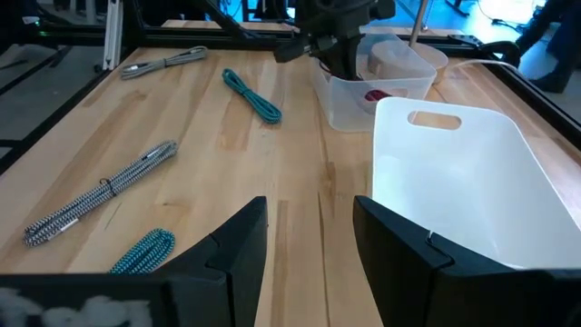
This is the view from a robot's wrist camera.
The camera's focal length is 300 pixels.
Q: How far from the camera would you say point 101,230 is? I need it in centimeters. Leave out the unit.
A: 28.5
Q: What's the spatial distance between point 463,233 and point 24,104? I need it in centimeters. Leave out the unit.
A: 270.0
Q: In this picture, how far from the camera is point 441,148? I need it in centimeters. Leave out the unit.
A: 35.1
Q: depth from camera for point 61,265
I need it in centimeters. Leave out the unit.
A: 25.7
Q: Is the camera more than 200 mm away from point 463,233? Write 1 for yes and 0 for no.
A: 1
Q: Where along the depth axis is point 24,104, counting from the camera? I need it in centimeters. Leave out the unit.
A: 203.2
